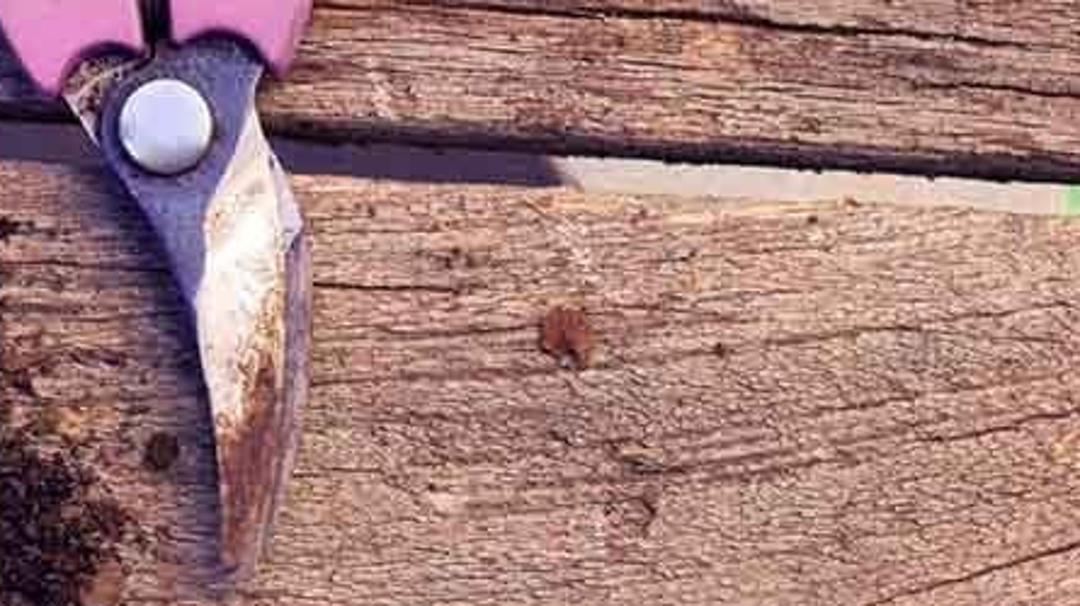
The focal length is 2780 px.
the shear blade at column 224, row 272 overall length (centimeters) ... 7.1
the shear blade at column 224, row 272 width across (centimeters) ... 1.7
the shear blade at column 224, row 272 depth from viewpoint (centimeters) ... 37.6
